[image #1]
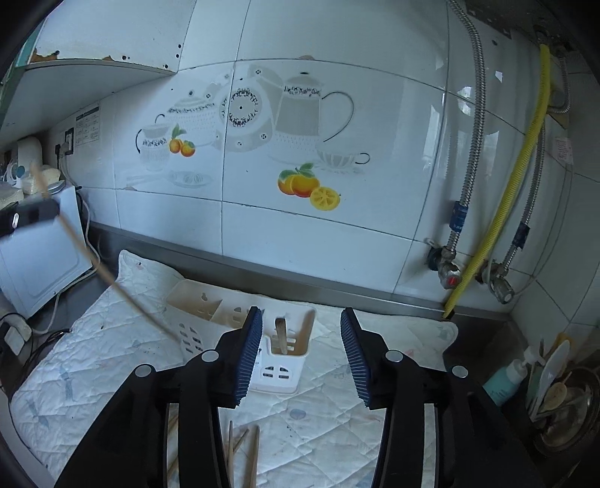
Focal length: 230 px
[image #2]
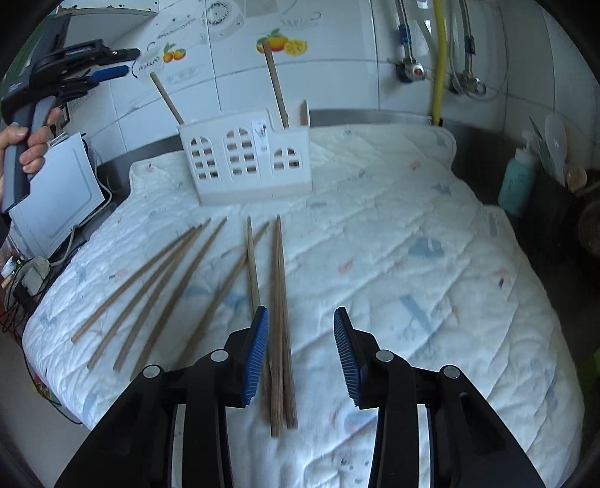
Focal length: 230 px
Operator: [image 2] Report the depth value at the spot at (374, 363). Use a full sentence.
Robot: From where the picture was taken, the spot at (374, 363) is about 7.4 centimetres away.
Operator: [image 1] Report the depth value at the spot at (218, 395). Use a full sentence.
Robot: The estimated depth of the spot at (218, 395) from the camera is 6.2 centimetres.
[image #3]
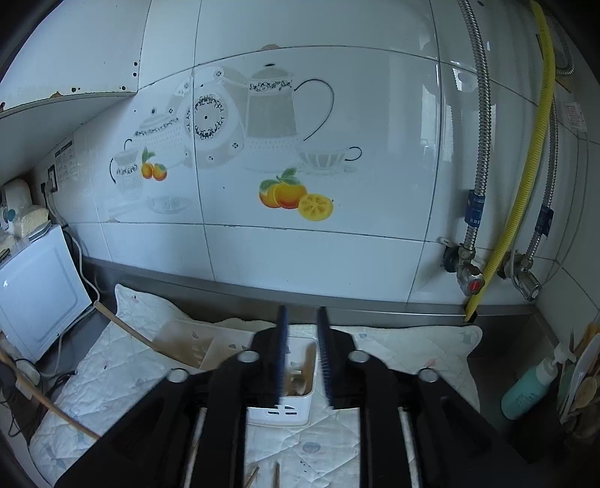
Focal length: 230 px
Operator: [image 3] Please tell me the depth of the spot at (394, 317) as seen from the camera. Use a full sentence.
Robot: In camera coordinates, the spot at (394, 317) has a depth of 33.1 centimetres.
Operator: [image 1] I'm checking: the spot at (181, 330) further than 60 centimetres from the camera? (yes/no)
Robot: No.
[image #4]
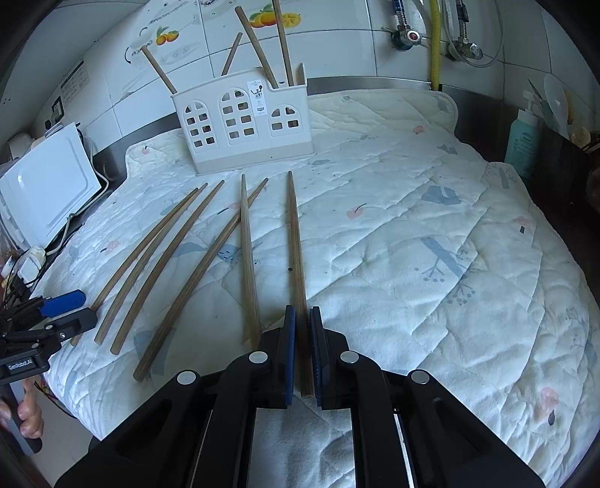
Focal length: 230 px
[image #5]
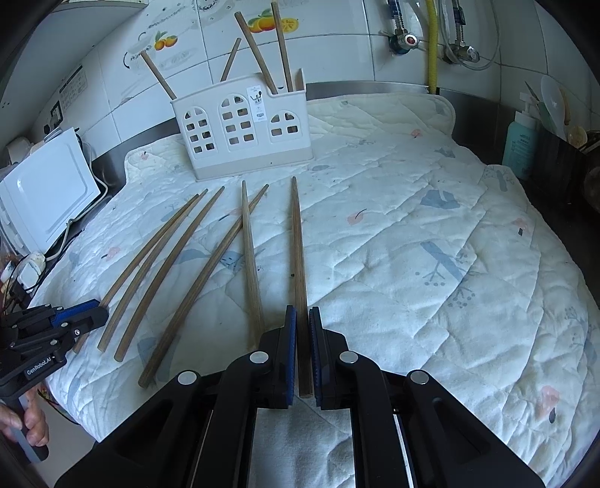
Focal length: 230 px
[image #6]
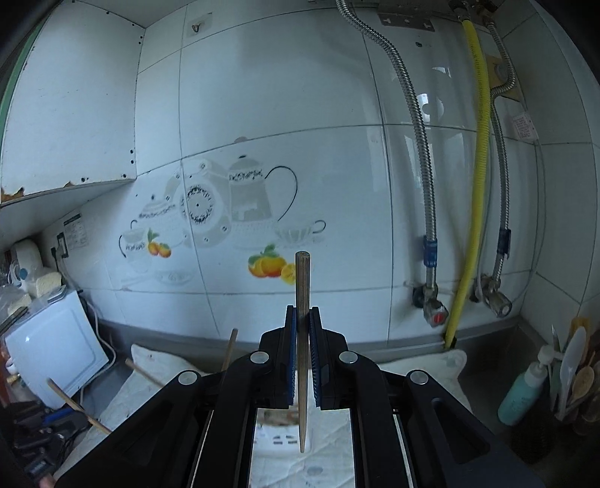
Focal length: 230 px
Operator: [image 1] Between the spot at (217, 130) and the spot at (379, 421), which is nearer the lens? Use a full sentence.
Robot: Looking at the spot at (379, 421) and the spot at (217, 130), what sits nearer the lens is the spot at (379, 421).
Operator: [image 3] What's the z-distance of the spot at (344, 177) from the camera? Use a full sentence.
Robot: Judging by eye, the spot at (344, 177) is 27.2 centimetres from the camera.
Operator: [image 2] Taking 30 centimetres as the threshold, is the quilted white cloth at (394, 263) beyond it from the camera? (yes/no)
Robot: No.
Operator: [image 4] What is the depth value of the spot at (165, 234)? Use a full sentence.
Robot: From where the picture was taken, the spot at (165, 234) is about 21.8 centimetres away.
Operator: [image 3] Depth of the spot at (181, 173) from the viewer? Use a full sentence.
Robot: The camera depth at the spot at (181, 173) is 30.7 centimetres.
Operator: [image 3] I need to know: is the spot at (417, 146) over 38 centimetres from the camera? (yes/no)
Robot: No.
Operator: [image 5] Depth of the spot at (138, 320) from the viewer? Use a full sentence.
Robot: The estimated depth of the spot at (138, 320) from the camera is 14.6 centimetres.
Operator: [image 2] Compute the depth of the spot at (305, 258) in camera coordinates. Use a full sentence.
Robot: The camera depth at the spot at (305, 258) is 24.0 centimetres.
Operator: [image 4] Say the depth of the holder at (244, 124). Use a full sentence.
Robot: The depth of the holder at (244, 124) is 27.4 centimetres.
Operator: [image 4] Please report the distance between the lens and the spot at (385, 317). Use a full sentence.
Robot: Looking through the camera, the spot at (385, 317) is about 12.0 centimetres away.
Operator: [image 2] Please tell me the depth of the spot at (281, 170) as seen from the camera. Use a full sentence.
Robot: The camera is separated from the spot at (281, 170) by 31.6 centimetres.
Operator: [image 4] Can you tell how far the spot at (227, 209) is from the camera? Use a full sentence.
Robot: The range from the camera to the spot at (227, 209) is 23.1 centimetres.
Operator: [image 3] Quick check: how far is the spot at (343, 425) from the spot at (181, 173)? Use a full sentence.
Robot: The actual distance between the spot at (343, 425) and the spot at (181, 173) is close to 44.8 centimetres.
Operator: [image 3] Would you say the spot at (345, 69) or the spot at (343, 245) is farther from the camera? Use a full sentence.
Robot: Of the spot at (345, 69) and the spot at (343, 245), the one with the larger depth is the spot at (343, 245).
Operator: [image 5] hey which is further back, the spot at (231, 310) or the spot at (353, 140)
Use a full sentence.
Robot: Between the spot at (231, 310) and the spot at (353, 140), the one lying at greater depth is the spot at (353, 140).
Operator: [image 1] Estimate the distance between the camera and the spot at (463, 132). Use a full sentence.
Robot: The camera is separated from the spot at (463, 132) by 24.9 centimetres.
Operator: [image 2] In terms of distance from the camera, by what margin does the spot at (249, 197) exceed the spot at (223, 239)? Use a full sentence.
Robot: The extra depth of the spot at (249, 197) over the spot at (223, 239) is 6.3 centimetres.
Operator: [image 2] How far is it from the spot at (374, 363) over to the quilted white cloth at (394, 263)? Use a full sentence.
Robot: The quilted white cloth at (394, 263) lies at a distance from the spot at (374, 363) of about 16.3 centimetres.
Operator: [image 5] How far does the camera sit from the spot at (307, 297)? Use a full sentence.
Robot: The spot at (307, 297) lies at roughly 14.5 centimetres from the camera.
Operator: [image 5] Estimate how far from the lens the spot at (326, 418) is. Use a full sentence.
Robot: Relative to the camera, the spot at (326, 418) sits at a depth of 8.9 centimetres.
